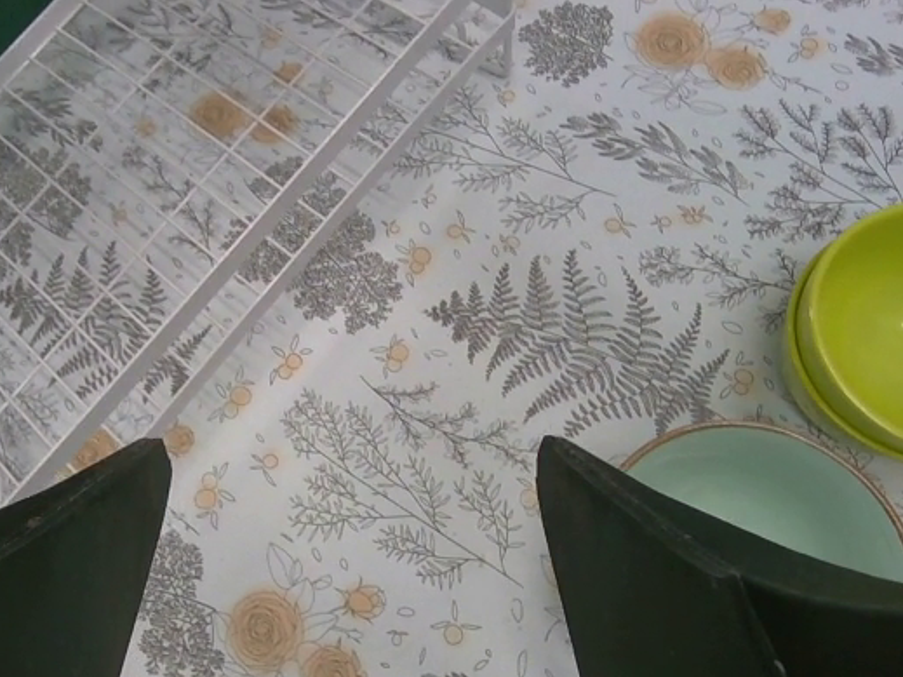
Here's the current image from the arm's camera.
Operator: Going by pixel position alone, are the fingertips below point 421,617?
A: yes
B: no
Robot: B
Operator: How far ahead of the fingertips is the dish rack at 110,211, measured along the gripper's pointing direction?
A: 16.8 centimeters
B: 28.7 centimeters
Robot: B
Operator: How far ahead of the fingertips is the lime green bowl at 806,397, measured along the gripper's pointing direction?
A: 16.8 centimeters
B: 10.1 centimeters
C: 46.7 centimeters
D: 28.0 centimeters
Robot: B
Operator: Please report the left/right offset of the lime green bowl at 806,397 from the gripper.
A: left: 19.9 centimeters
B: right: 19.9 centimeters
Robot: B
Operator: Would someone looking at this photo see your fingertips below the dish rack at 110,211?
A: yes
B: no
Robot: A
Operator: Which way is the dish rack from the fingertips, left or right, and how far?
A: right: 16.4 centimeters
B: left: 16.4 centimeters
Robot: B
